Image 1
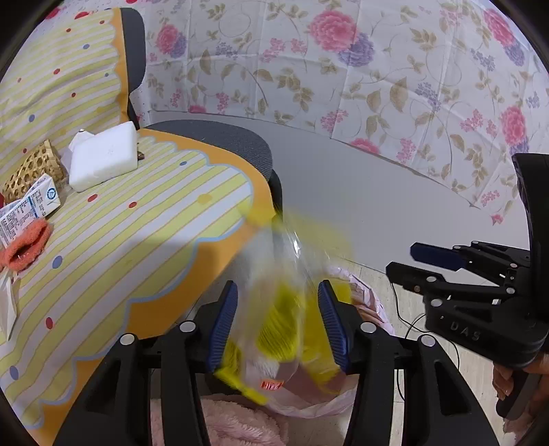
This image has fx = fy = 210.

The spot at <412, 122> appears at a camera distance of 35.6 cm.
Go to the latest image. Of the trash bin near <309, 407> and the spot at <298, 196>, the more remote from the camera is the spot at <298, 196>.
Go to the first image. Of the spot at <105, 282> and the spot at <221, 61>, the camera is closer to the spot at <105, 282>.
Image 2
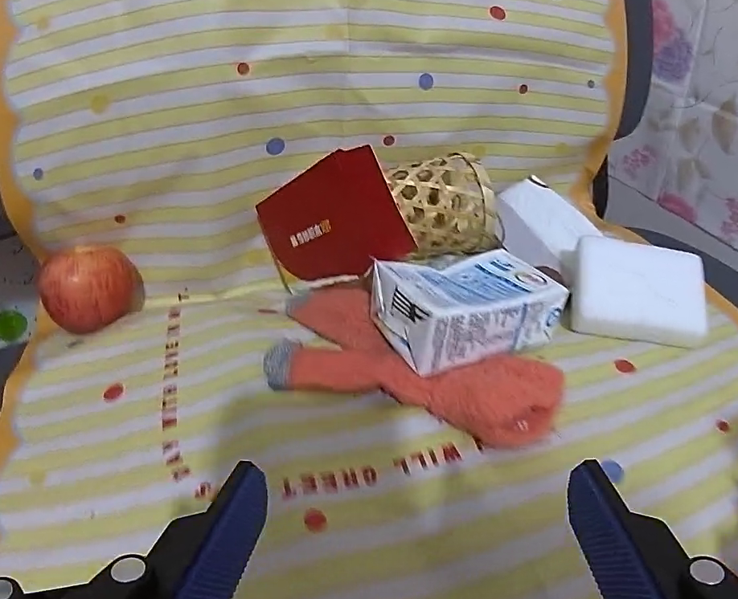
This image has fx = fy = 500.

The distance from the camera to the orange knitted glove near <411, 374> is 26.2 cm.
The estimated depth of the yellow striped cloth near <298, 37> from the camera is 33.3 cm.
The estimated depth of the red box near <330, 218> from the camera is 31.6 cm.
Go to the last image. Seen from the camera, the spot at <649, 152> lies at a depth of 66.1 cm.
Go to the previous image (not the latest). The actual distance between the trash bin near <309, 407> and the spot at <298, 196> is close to 54.3 cm.
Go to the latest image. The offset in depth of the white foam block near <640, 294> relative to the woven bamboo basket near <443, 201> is -5.9 cm.
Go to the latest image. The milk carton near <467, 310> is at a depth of 25.4 cm.
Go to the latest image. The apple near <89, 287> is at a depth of 32.8 cm.
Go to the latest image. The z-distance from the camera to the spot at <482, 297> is 27.5 cm.
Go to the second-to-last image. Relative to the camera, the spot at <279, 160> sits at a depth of 56.8 cm.
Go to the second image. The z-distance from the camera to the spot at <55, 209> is 33.6 cm.
